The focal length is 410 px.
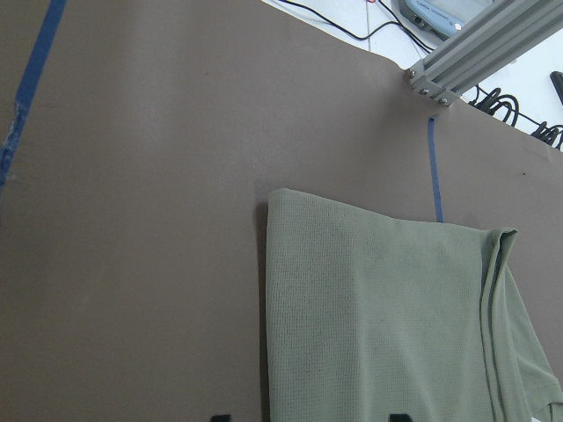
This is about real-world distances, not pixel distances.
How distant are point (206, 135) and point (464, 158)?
1.115ft

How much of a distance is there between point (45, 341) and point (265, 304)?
0.480 feet

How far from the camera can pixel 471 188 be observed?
1.635 feet

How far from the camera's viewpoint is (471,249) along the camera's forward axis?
0.459 metres

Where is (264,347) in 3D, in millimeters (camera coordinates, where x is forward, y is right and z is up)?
(301, -13, -99)

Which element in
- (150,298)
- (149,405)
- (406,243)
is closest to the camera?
(149,405)

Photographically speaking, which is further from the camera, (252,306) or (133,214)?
(252,306)

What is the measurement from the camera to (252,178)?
34.5 centimetres

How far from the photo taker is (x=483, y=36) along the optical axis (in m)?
0.415

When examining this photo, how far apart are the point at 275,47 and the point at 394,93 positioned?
0.517 feet

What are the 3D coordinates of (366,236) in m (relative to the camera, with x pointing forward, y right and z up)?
(0.383, 0.079, -0.021)

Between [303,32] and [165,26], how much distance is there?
15.3 cm

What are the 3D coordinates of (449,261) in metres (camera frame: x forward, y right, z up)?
(0.433, 0.178, -0.051)

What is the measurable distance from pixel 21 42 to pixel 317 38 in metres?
0.282

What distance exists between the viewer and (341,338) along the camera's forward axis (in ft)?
1.091

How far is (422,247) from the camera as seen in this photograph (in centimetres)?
41.9

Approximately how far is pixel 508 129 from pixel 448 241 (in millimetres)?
260

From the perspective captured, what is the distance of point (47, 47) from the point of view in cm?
29.4

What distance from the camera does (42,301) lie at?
0.241 metres

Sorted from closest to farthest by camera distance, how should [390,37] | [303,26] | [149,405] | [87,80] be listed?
[149,405] < [87,80] < [303,26] < [390,37]

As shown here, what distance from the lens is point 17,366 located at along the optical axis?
225 mm

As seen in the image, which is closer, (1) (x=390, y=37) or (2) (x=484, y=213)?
(2) (x=484, y=213)

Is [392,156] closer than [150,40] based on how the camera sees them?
No
